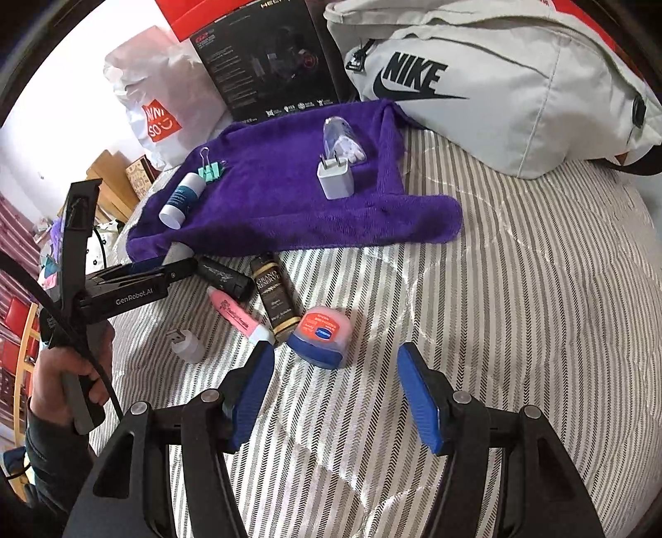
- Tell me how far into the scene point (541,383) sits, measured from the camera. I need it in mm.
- 113mm
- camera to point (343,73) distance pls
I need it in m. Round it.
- 0.31m
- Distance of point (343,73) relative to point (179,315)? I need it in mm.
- 413mm
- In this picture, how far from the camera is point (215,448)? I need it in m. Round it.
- 0.05m
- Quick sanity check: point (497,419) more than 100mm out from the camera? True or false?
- false
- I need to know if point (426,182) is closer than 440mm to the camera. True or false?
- true
